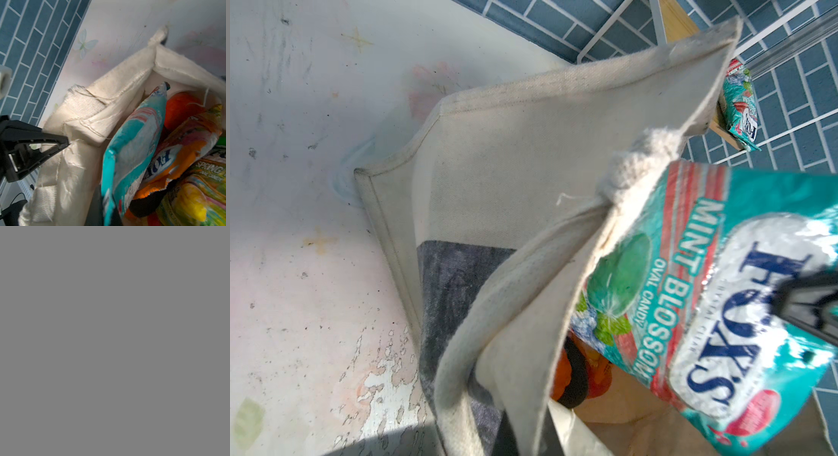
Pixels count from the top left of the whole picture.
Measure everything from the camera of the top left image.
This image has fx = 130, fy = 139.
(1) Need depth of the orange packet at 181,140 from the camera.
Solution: 18.4 cm
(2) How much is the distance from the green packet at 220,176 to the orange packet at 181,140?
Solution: 5.1 cm
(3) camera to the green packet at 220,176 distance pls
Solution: 15.2 cm
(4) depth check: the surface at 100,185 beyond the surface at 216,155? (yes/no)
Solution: no
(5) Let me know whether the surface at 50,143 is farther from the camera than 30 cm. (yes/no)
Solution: no
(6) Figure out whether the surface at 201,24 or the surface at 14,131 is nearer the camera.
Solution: the surface at 14,131
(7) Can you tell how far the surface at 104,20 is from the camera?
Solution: 47.1 cm
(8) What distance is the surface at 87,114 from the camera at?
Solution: 14.5 cm
